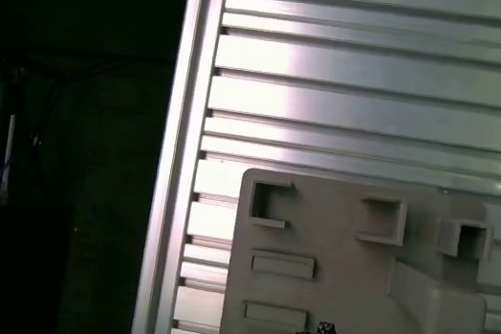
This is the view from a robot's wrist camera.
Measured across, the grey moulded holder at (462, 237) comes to 4 cm.
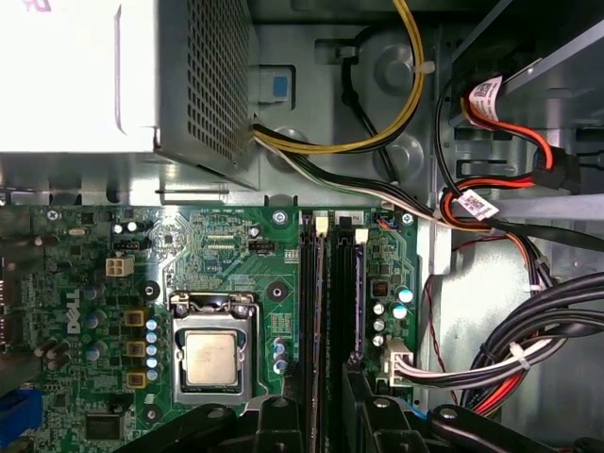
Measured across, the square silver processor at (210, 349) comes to 3 cm.
